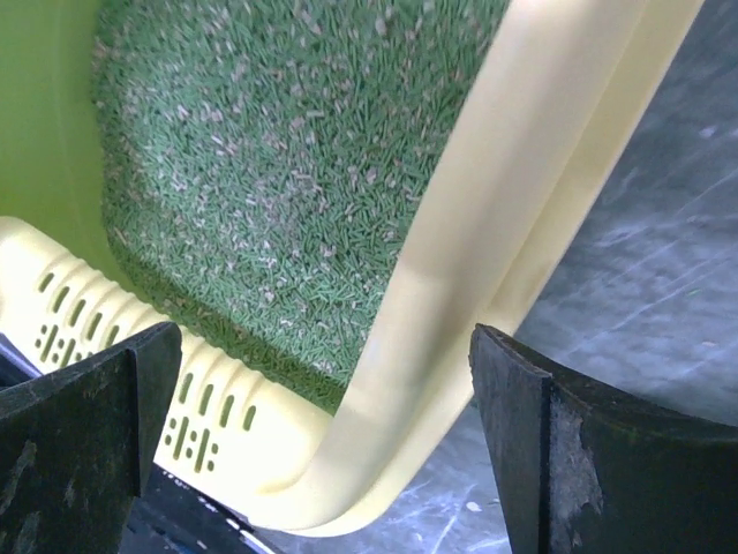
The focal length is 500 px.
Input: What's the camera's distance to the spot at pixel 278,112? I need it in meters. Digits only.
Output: 0.240
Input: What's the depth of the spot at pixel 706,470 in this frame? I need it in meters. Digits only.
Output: 0.055
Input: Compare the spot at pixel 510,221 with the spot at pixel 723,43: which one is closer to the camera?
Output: spot at pixel 510,221
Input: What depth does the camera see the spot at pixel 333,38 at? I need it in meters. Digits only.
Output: 0.226
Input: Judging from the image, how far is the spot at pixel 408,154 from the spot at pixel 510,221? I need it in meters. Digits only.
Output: 0.101
